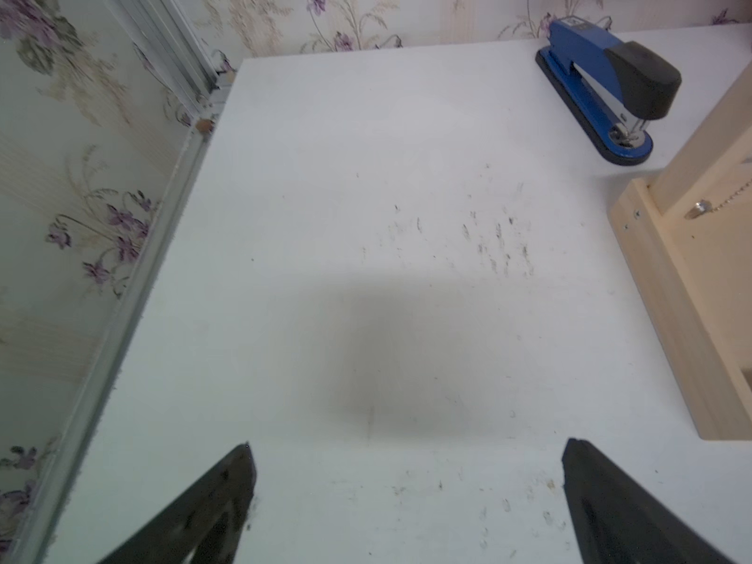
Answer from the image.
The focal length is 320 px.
Aligning the claw with the blue stapler in the gripper frame takes 6.2 inches right and 4.1 inches up.
The scene depth at the blue stapler is 9.7 inches.
